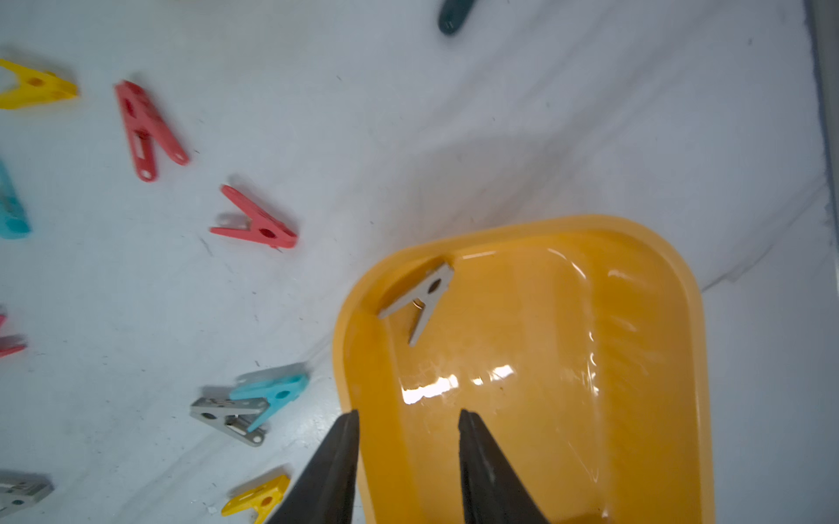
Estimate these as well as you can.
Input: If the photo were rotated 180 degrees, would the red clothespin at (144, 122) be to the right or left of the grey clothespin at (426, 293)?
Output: right
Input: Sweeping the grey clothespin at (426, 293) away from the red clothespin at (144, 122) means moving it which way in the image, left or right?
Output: right
